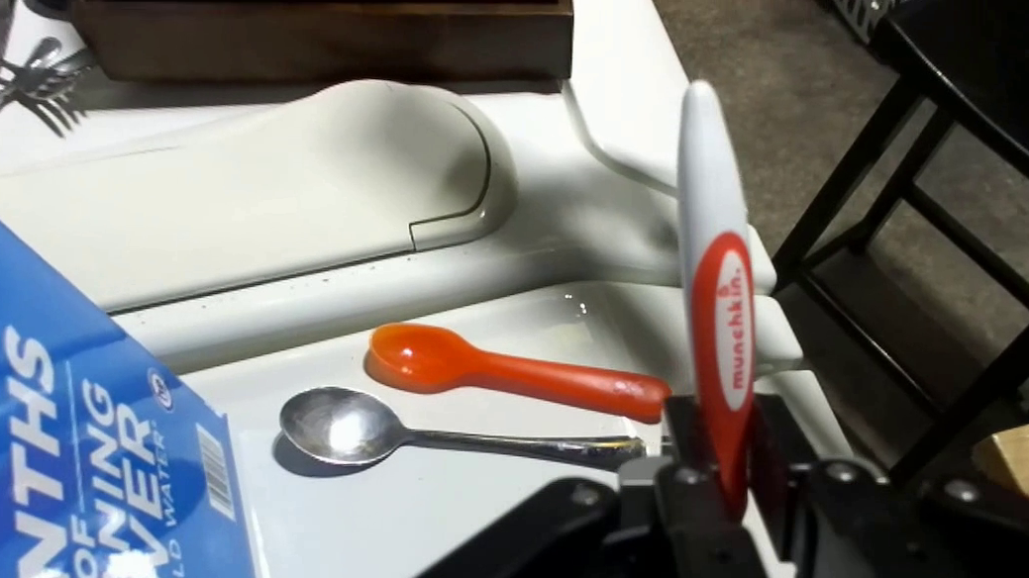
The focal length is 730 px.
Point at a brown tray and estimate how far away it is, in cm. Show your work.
Location: (437, 37)
Edge pixels: (83, 38), (571, 38)
Size in pixels = 571 − 83 = 488 px
True size ≈ 29.0 cm
Depth = focal length × true size / size in pixels = 730 × 29.0 / 488 = 43.4 cm
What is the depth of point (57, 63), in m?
0.472
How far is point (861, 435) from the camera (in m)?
1.390
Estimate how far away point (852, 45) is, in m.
1.969
